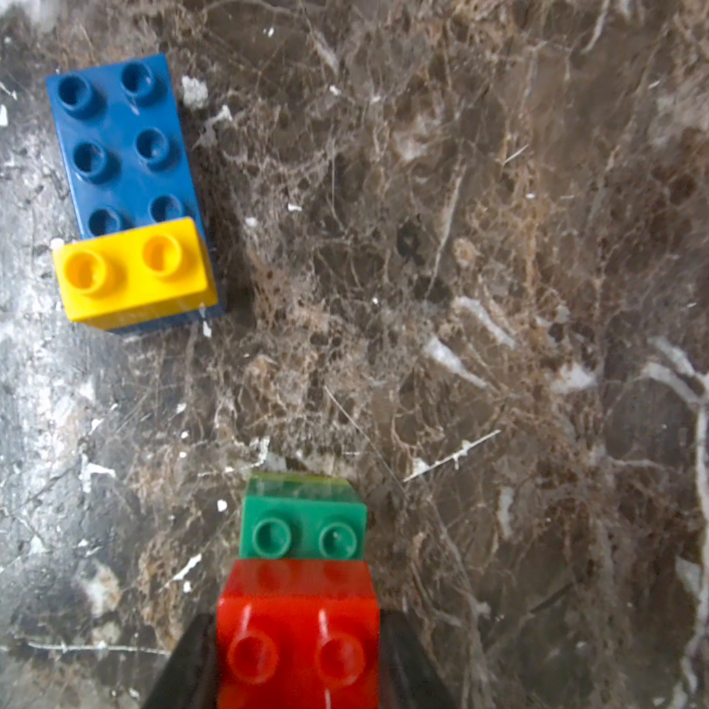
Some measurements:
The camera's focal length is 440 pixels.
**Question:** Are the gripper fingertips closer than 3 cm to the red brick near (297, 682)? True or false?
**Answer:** True.

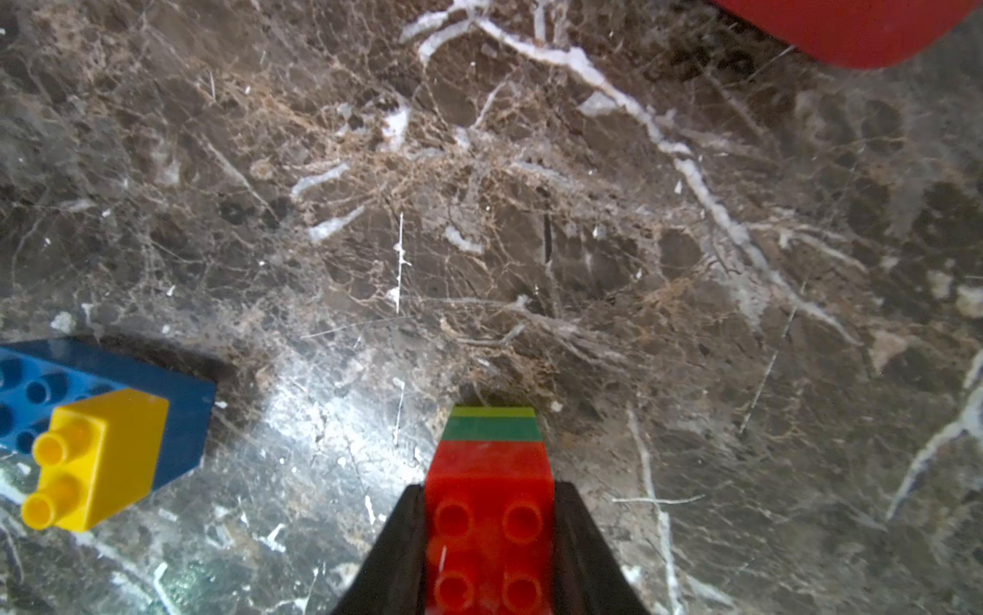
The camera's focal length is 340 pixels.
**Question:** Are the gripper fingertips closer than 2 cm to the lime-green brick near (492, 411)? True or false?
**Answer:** False.

